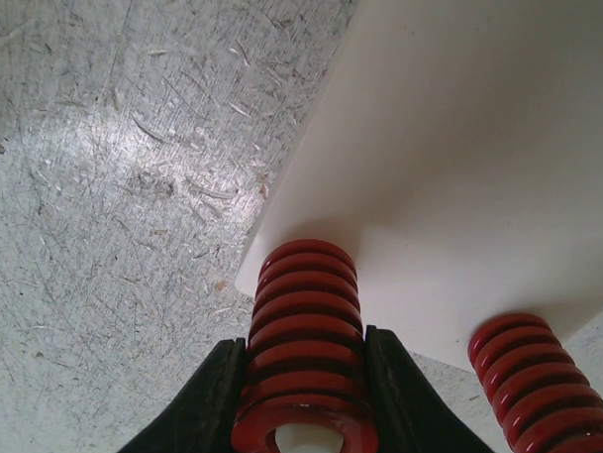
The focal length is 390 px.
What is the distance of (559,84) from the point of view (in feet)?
0.32

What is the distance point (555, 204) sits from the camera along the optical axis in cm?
11.3

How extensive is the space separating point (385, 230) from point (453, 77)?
4.6 cm

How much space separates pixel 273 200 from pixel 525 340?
9.3 centimetres

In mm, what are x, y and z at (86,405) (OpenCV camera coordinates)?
(-109, 91, 192)

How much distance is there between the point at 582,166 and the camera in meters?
0.11

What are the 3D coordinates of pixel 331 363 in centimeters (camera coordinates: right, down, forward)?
(0.6, 2.9, 8.2)

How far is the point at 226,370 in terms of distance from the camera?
7.4 centimetres

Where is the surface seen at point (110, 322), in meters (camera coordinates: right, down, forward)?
(-0.081, 0.040, 0.160)

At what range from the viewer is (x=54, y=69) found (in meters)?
0.11

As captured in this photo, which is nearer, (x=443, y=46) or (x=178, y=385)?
(x=443, y=46)

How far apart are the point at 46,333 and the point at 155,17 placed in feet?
0.46

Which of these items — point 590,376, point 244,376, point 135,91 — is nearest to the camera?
point 244,376

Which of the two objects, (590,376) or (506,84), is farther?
(590,376)

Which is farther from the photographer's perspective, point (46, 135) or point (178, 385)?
point (178, 385)

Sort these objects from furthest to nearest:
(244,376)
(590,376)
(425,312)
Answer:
(590,376) → (425,312) → (244,376)

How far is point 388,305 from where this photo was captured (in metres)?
0.13

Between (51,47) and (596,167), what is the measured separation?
155mm

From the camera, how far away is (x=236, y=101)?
0.11 m

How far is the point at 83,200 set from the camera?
0.13m

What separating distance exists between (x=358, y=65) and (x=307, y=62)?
15 mm

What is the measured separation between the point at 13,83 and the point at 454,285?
0.15 m

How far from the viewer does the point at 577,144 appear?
105 mm
